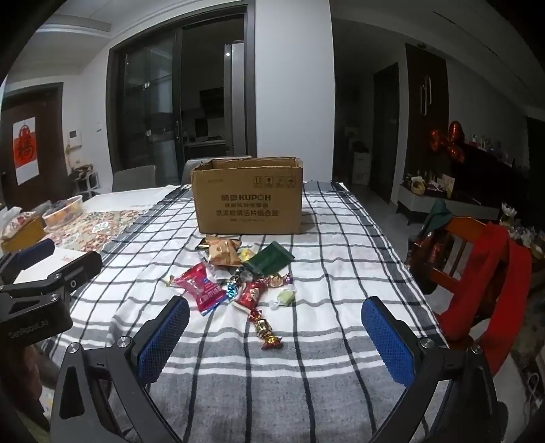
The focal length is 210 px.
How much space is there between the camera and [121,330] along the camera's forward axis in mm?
221

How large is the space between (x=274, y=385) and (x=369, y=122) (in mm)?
3937

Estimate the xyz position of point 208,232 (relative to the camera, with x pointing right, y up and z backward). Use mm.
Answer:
(-154, 5, -469)

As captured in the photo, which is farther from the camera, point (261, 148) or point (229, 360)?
point (261, 148)

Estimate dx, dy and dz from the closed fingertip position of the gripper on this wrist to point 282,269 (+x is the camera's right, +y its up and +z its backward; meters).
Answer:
(0.012, -0.024, -0.230)

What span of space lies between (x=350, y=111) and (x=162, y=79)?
307.7 cm

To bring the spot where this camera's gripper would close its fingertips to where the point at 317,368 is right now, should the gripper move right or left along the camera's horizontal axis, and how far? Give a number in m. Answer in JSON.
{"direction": "right", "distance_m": 0.046}

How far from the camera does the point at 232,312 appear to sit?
27.0 centimetres

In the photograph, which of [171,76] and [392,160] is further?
[392,160]

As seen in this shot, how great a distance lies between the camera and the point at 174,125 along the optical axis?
153.8 centimetres

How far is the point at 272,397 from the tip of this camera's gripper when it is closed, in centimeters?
13.7

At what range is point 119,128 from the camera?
1522mm

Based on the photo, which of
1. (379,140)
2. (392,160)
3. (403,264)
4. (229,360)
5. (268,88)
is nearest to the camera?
(229,360)

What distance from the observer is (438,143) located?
1.805m

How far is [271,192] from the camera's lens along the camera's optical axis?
1.354 feet

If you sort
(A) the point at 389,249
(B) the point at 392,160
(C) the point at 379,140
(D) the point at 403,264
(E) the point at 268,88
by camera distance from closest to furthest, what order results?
(D) the point at 403,264
(A) the point at 389,249
(E) the point at 268,88
(B) the point at 392,160
(C) the point at 379,140

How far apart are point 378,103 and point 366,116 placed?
39.9cm

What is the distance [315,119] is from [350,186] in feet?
7.105

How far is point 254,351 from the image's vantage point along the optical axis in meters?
0.219

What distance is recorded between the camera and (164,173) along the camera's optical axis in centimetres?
176.8

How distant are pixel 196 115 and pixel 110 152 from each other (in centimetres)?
228.5

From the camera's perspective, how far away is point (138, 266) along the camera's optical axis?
14.08 inches

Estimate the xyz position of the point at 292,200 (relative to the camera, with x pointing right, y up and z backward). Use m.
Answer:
(0.035, 0.068, -0.420)

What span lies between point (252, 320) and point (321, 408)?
142 millimetres

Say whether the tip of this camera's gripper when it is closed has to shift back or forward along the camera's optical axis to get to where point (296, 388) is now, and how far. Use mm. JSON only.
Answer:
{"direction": "forward", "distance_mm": 48}

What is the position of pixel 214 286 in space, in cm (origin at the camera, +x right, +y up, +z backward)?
(-9.0, -7.6, -29.2)

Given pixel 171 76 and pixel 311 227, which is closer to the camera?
pixel 311 227
